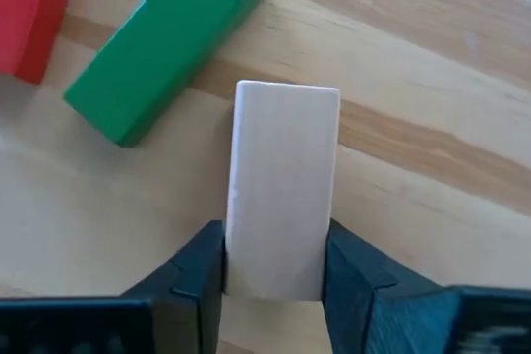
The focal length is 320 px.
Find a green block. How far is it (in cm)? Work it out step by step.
Position in the image: (151, 64)
Edge pixels: (127, 21), (192, 77)
Size in the image = sqrt((192 - 127)^2 + (77 - 21)^2) = 86 px
Real size ≈ 2.6 cm
Distance from the camera = focal length * real size / size in the image = 320 * 2.6 / 86 = 9.7 cm
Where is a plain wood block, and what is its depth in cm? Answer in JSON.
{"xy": [281, 187], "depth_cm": 8.8}
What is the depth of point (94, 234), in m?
0.12
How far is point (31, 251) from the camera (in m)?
0.12
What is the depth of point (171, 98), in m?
0.11
